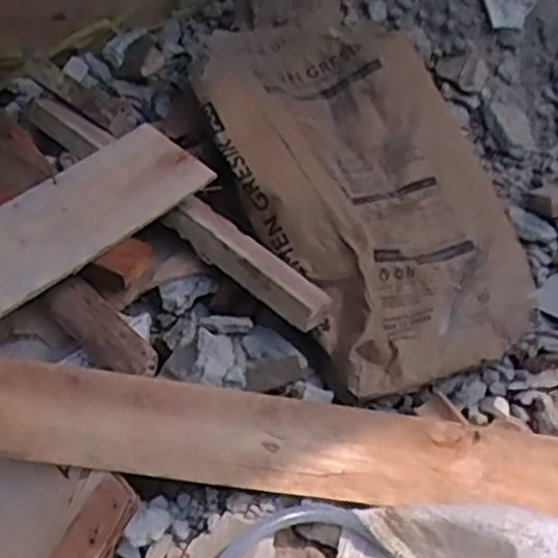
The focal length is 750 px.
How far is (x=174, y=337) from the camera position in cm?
100.5

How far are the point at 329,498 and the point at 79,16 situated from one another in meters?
1.083

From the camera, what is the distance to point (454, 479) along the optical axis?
3.033 ft

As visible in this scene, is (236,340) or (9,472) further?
(236,340)

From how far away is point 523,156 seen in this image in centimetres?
125.1

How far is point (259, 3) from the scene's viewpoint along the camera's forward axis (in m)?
1.291

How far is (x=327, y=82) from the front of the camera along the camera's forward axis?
3.821 ft

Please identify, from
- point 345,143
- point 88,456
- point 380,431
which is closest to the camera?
point 88,456

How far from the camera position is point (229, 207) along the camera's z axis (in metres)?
1.008

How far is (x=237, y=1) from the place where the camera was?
141.1 cm

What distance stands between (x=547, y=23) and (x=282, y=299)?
29.57 inches

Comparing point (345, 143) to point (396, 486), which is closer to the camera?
point (396, 486)

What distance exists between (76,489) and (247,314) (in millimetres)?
306

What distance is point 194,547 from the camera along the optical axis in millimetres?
864

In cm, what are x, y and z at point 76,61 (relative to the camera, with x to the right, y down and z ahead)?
(-34.6, -37.3, 126.1)

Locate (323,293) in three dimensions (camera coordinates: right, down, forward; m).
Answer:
(0.058, 0.019, 0.970)

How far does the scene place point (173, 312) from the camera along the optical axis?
101.4 cm

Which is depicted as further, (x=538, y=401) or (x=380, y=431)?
(x=538, y=401)

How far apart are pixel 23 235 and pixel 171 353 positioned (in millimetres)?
238

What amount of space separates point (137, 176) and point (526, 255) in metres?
0.617

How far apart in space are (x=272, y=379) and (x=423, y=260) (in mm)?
276

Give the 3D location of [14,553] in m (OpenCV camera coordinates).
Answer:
(-0.305, 0.317, 0.849)

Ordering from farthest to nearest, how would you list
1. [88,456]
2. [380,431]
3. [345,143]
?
[345,143] → [380,431] → [88,456]
